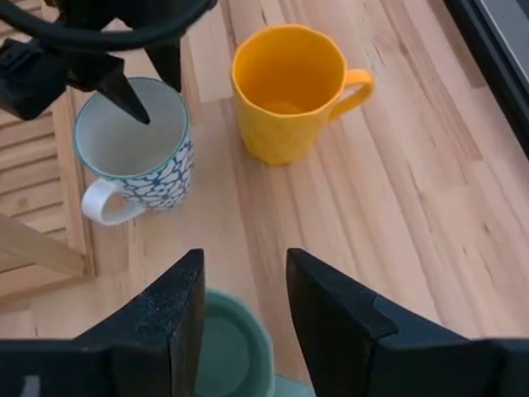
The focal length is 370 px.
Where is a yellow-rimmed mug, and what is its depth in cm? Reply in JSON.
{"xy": [293, 75], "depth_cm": 33.5}
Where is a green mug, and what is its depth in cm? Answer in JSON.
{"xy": [236, 367], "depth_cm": 29.4}
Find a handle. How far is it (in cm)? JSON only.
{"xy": [98, 193], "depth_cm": 25.4}
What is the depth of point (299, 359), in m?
0.297
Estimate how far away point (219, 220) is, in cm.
34.4
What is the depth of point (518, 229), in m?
0.321
